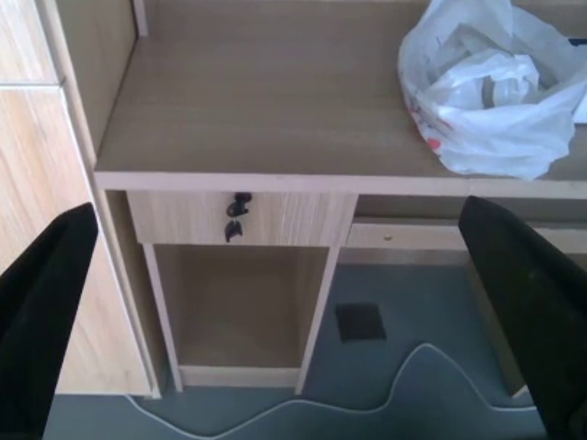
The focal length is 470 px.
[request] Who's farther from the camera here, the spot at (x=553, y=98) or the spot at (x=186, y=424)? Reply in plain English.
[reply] It would be the spot at (x=186, y=424).
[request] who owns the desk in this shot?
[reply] Can't tell from the photo.
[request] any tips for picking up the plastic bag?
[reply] Pinch a gathered part of the bag near the top and lift slowly so it doesn't tear or spill.
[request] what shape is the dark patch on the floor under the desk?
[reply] It's roughly square.
